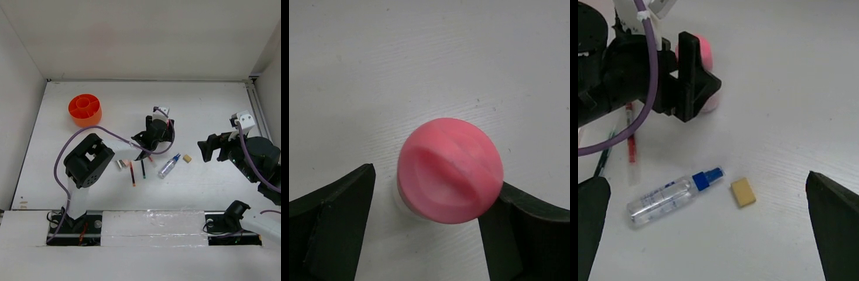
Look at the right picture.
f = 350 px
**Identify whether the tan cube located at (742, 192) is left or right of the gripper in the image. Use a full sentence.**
Measured against the claw, the tan cube located at (742, 192) lies right.

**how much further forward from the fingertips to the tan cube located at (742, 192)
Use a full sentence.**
The approach depth from the fingertips to the tan cube located at (742, 192) is about 14.8 cm.

